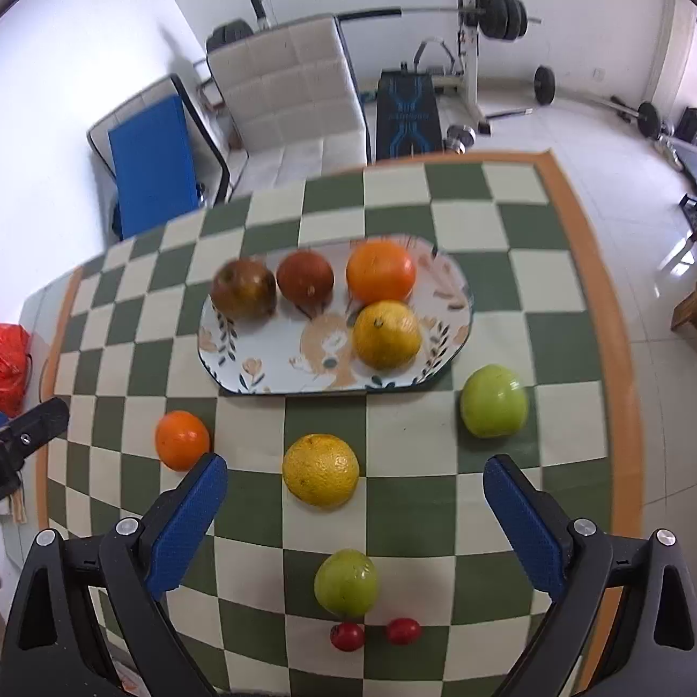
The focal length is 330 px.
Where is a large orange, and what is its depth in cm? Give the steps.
Position in the image: (382, 269)
Edges: (346, 275), (415, 268)
Apparent size = √((415 - 346)² + (275 - 268)²) = 69 px
Real size ≈ 6.2 cm
Distance = focal length × real size / apparent size = 330 × 6.2 / 69 = 29.7 cm
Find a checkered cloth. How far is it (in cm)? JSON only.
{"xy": [244, 610], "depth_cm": 25.7}
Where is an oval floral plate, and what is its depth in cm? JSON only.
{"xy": [292, 351], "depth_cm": 31.7}
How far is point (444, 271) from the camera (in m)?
0.30
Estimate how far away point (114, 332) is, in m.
0.40
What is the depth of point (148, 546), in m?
0.06
